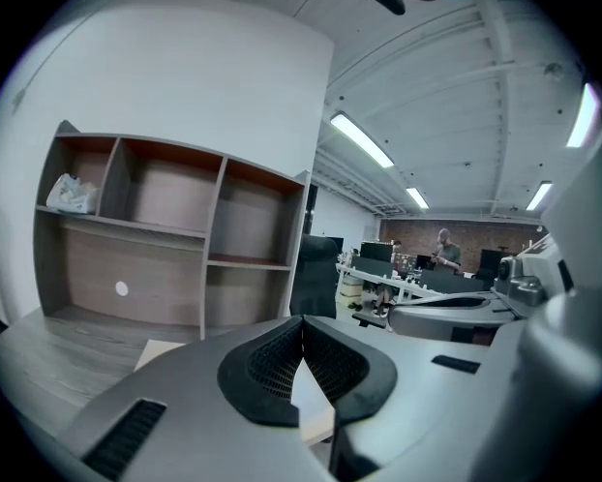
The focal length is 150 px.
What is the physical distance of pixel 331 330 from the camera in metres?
0.080

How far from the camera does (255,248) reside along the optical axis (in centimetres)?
52.2

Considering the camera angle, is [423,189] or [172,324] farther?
[423,189]

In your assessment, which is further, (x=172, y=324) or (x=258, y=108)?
(x=258, y=108)

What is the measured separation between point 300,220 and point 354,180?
10.634 feet

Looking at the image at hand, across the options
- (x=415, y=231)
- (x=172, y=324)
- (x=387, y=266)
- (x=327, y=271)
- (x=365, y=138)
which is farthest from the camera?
(x=415, y=231)

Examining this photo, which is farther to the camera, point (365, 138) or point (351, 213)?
point (351, 213)

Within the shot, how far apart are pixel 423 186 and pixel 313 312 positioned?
3675 mm

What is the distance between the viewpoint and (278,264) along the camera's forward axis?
0.463m

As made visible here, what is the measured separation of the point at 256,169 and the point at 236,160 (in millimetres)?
65

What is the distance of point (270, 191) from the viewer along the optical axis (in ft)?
1.741

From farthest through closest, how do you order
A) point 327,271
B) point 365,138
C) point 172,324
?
1. point 365,138
2. point 327,271
3. point 172,324

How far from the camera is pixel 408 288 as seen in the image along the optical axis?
1606 mm

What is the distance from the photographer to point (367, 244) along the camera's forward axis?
243.5 centimetres

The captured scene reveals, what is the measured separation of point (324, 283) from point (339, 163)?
8.247ft

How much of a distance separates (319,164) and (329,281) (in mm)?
2799

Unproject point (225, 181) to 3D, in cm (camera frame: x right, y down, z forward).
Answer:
(-25.4, -20.0, 43.9)

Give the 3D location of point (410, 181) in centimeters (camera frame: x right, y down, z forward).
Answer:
(244.9, -133.4, 269.6)

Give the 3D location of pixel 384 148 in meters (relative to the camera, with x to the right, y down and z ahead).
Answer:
(1.415, -1.568, 2.044)

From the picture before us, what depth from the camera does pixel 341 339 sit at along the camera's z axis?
6.8 centimetres

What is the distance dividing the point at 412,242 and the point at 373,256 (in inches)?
109.86

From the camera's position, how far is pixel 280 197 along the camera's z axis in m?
0.554

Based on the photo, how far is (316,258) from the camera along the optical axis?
3.145ft
